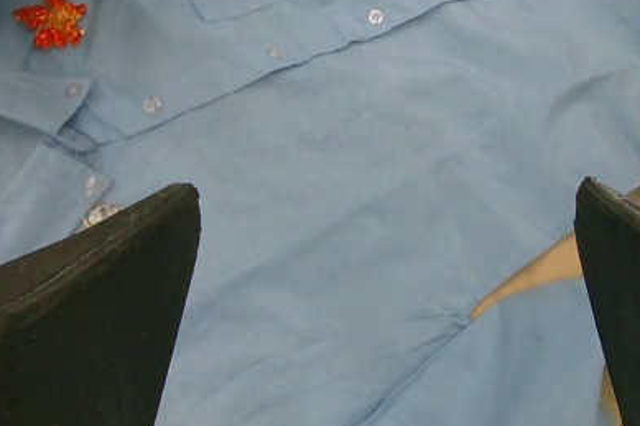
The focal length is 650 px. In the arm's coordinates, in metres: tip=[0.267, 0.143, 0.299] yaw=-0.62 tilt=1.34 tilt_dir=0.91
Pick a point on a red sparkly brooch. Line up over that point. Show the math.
Red sparkly brooch: pixel (55, 18)
Going straight down, the gripper lands at: (301, 346)
Gap right in the image ≈ -0.188 m
Gap up in the image ≈ 0.211 m
Image right, in the arm's axes = (cos(yaw), sin(yaw)) = (cos(-0.62), sin(-0.62)) = (0.814, -0.581)
Image up, in the arm's axes = (-sin(yaw), cos(yaw)) = (0.581, 0.814)
Move = gap right × image right + gap up × image up = -0.188 × (0.814, -0.581) + 0.211 × (0.581, 0.814) = (-0.030, 0.281) m
Goal = tip + move = (0.267, 0.143) + (-0.030, 0.281) = (0.237, 0.424) m
Length of the move = √((-0.030)² + 0.281²) = 0.283 m
Lined up to begin with (within 0.02 m)? 0.283 ≥ 0.02, so no
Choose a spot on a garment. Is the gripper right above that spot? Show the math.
Garment: pixel (395, 5)
Going straight down, the gripper lands at: (301, 346)
Gap right in the image ≈ 0.056 m
Gap up in the image ≈ 0.255 m
Image right, in the arm's axes = (cos(yaw), sin(yaw)) = (cos(-0.62), sin(-0.62)) = (0.814, -0.581)
Image up, in the arm's axes = (-sin(yaw), cos(yaw)) = (0.581, 0.814)
Move = gap right × image right + gap up × image up = 0.056 × (0.814, -0.581) + 0.255 × (0.581, 0.814) = (0.194, 0.175) m
Goal = tip + move = (0.267, 0.143) + (0.194, 0.175) = (0.461, 0.318) m
Length of the move = √(0.194² + 0.175²) = 0.261 m
Lined up (within 0.02 m)? 0.261 ≥ 0.02, so no
